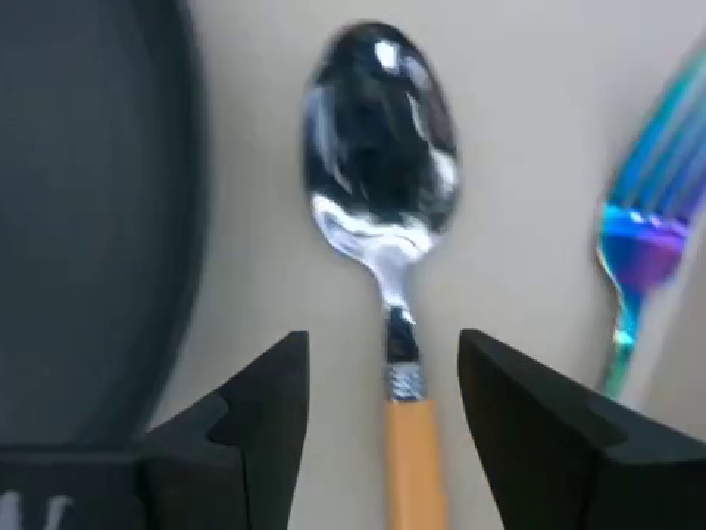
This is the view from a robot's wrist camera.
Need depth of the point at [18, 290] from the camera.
5.4 inches.
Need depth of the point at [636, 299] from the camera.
5.5 inches.
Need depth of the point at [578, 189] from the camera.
5.7 inches.
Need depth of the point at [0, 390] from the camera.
5.4 inches.
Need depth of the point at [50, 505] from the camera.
1.4 inches.
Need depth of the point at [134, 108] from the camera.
5.4 inches.
